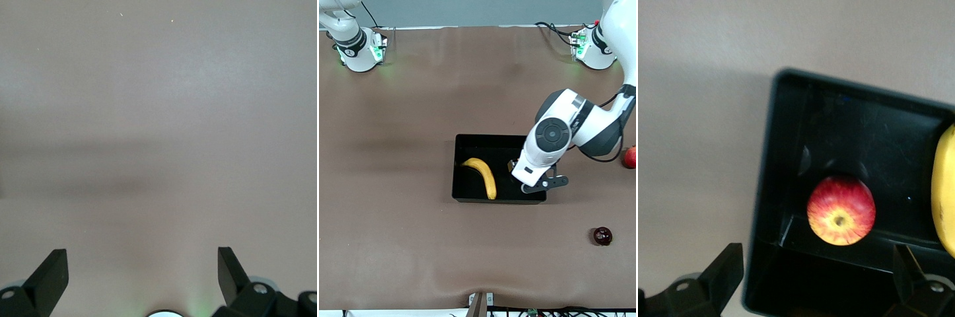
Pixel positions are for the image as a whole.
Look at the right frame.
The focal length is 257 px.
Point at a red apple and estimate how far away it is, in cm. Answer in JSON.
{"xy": [841, 210], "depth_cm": 25.7}
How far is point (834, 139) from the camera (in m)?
0.30
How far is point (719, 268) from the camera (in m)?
0.12
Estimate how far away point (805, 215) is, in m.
0.34
